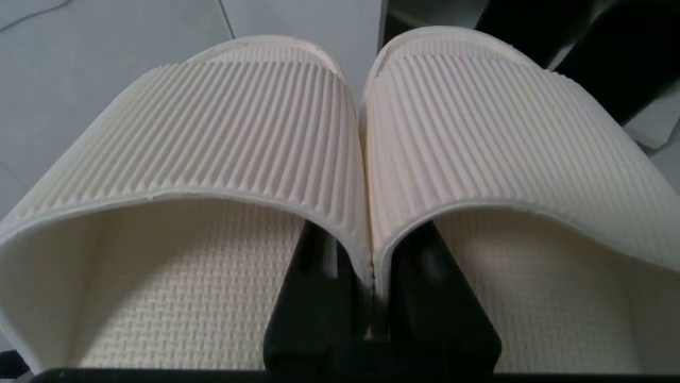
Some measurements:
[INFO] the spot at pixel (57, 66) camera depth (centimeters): 95.9
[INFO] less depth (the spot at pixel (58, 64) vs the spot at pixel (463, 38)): spot at pixel (463, 38)
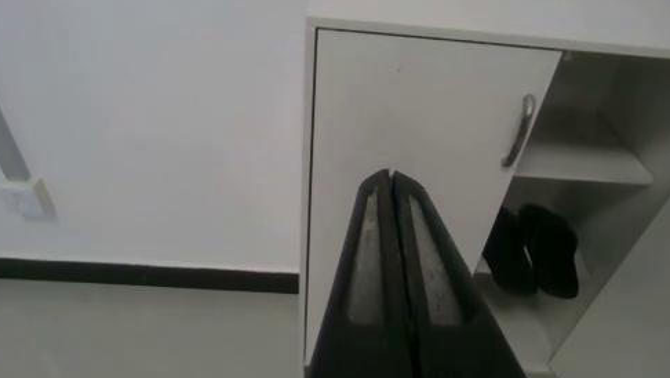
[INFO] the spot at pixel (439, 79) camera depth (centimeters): 52.0
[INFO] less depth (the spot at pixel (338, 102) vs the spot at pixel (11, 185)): spot at pixel (338, 102)
